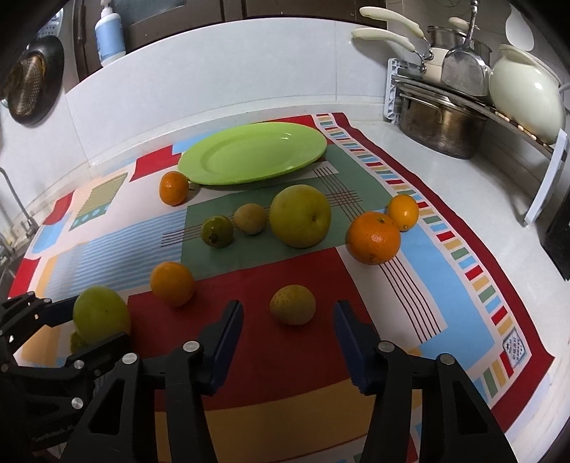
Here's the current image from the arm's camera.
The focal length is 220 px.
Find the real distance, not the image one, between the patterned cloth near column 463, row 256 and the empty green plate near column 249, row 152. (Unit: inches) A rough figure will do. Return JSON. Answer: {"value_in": 12}
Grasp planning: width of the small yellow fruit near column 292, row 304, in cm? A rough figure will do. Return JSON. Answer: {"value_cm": 3}
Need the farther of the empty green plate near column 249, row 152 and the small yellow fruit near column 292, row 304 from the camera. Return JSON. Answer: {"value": "empty green plate"}
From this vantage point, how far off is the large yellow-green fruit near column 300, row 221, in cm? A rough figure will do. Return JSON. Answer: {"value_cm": 15}
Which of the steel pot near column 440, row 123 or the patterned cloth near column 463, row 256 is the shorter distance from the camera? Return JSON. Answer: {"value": "patterned cloth"}
